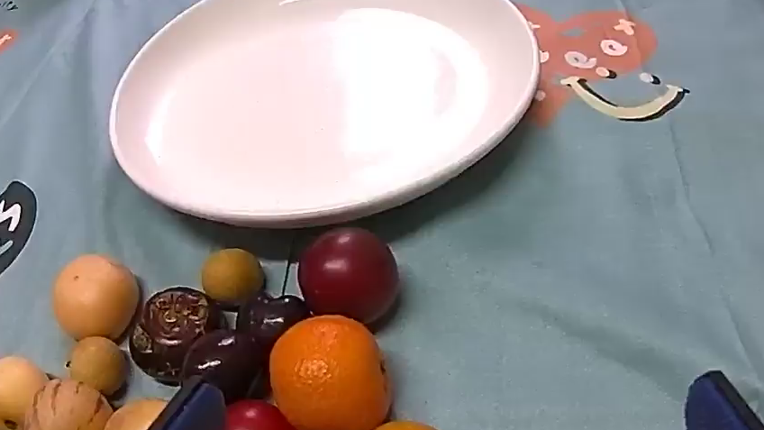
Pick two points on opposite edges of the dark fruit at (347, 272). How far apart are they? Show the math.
Real size ≈ 4.0 cm
Edges: (299, 263), (398, 283)
Apparent size = sqrt((398 - 299)^2 + (283 - 263)^2) = 101 px
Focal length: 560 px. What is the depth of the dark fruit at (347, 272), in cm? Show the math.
Depth = focal length * real size / apparent size = 560 * 4.0 / 101 = 22.2 cm
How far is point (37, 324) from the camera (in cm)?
21.9
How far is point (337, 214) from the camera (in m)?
0.227
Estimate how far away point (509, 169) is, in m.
0.287
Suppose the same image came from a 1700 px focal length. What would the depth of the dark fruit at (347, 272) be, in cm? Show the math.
Depth = focal length * real size / apparent size = 1700 * 4.0 / 101 = 67.3 cm
